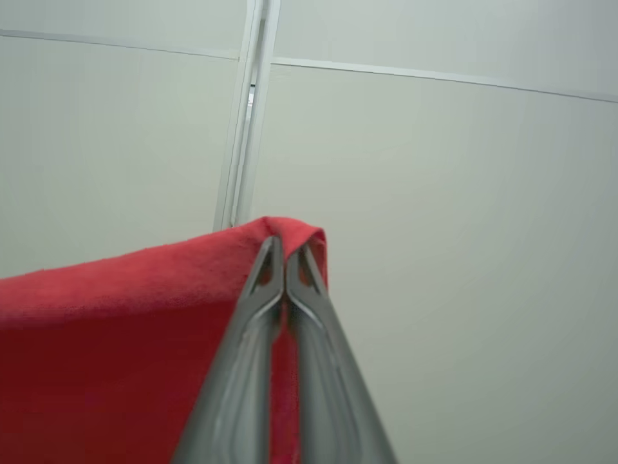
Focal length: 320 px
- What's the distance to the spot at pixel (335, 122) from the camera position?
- 75.8 cm from the camera.
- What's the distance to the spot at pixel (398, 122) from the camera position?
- 76.2 cm from the camera.
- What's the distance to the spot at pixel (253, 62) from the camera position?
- 76.2 cm from the camera.
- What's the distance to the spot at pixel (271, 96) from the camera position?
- 75.7 cm from the camera.
